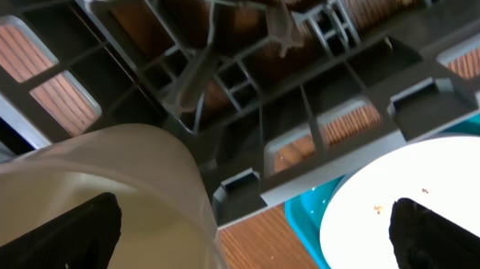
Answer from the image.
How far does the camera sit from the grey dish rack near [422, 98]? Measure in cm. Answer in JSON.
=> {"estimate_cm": 13.3}
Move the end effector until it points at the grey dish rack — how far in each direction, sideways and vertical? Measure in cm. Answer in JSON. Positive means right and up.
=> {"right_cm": 7.5, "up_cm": 1.6}
